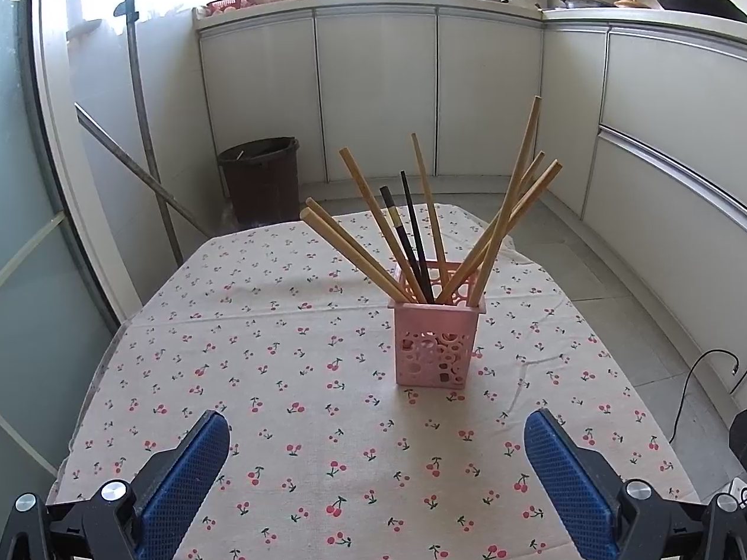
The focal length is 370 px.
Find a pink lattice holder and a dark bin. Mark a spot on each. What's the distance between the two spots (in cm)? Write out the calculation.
Pink lattice holder: pixel (433, 334), depth ≈ 30.4 cm
Dark bin: pixel (258, 171), depth ≈ 95.1 cm
Gap in the image plane ≈ 57.4 cm
Depth gap = 95.1 - 30.4 = 64.7 cm
Total distance = sqrt(gap in the image plane^2 + depth gap^2) = sqrt(57.4^2 + 64.7^2) = 86.5 cm
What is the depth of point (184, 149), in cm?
89.4
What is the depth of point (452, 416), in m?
0.322
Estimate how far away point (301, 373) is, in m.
0.370
